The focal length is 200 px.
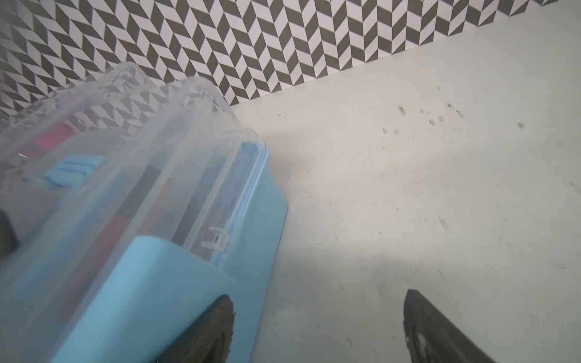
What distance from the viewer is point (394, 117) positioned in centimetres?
26.7

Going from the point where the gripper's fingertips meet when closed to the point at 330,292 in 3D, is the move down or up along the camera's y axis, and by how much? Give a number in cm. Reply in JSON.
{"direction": "down", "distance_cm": 2.6}

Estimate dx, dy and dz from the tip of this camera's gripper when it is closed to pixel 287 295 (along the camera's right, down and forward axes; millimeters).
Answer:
(-12, 31, 67)

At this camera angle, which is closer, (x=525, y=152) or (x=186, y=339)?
(x=186, y=339)

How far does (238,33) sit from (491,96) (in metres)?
0.391

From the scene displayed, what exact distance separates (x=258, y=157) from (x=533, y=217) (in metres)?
0.212

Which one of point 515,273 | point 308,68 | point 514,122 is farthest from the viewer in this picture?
point 308,68

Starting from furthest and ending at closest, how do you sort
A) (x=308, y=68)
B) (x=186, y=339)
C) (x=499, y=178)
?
(x=308, y=68) → (x=499, y=178) → (x=186, y=339)

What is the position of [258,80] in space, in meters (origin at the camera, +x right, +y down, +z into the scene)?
(-0.075, -0.198, 0.414)

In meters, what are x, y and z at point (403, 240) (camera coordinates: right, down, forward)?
(0.088, 0.042, 0.166)

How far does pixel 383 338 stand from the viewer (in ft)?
0.431

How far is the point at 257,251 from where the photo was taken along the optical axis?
152 millimetres

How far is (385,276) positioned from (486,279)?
0.064m

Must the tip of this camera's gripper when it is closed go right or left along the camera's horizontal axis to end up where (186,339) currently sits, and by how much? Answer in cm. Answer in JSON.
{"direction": "left", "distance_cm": 4.1}

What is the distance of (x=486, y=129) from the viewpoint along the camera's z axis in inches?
8.47

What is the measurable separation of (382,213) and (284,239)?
0.093 m

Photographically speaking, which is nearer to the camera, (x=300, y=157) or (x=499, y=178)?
(x=499, y=178)

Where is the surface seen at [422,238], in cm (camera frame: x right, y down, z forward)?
(10.2, 4.0, 16.3)

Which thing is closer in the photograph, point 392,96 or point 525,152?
point 525,152

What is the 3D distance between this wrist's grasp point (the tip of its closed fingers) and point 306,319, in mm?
67

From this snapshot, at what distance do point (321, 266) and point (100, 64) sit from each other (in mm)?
550

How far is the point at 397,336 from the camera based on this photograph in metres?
0.130

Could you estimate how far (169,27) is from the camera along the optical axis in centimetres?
36.1

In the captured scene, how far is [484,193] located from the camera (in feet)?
0.571

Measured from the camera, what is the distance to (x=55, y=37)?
37.3 cm

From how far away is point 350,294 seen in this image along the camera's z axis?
0.151 metres

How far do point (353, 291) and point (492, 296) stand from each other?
87 millimetres
